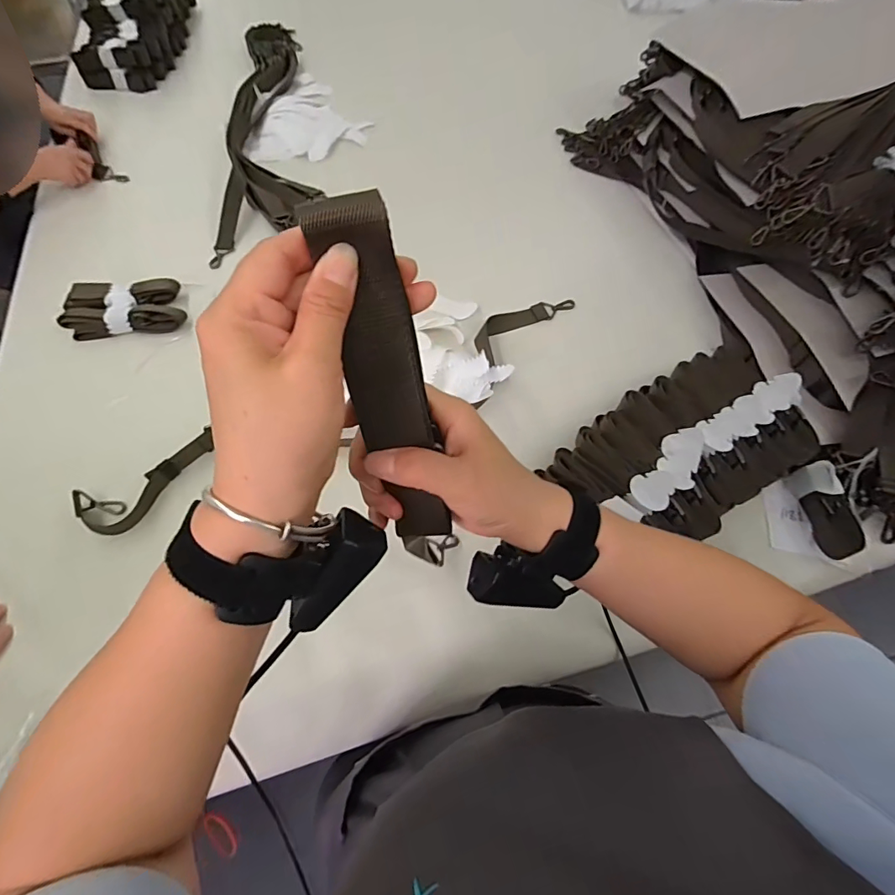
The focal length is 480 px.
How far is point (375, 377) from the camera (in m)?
0.251
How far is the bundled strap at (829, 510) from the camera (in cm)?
63.6
